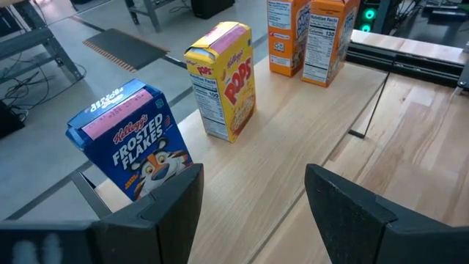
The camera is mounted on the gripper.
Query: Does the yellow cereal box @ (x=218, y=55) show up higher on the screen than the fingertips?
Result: Yes
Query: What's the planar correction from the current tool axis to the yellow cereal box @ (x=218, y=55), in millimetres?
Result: Left by 27 millimetres and up by 49 millimetres
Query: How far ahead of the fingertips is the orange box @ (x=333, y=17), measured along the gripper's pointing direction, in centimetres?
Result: Approximately 22.0 centimetres
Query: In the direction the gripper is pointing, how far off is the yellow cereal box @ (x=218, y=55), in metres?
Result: Approximately 0.141 metres
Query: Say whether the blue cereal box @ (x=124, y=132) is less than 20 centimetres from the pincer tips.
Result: Yes
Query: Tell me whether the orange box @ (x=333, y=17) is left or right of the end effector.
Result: Right
